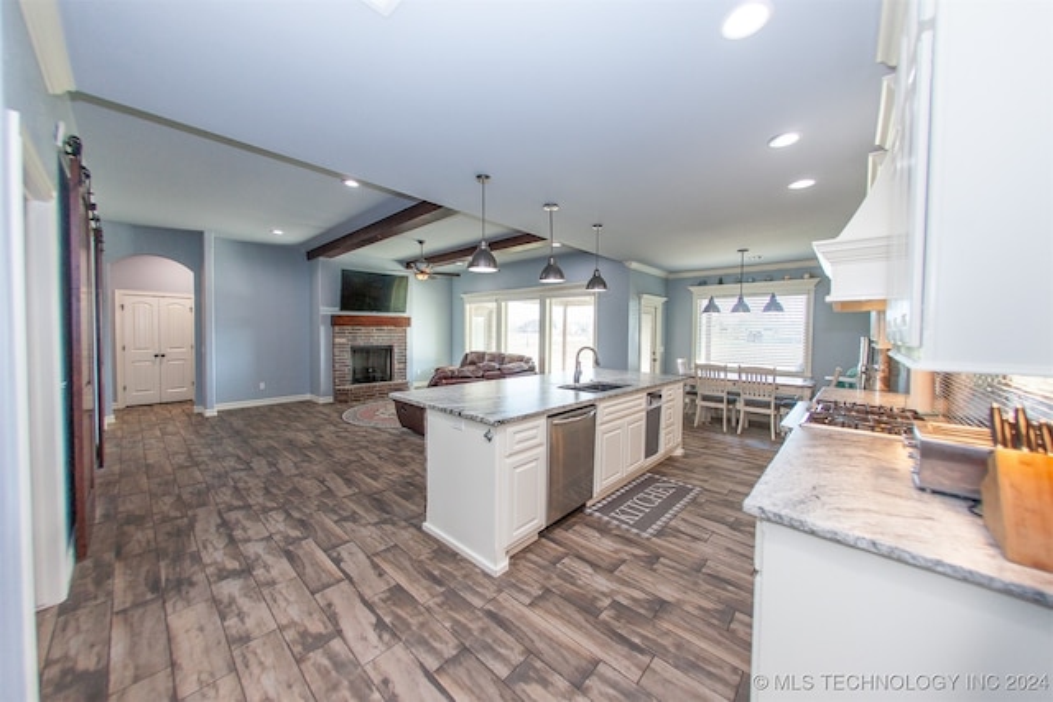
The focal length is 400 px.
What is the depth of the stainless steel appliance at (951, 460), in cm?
117.6
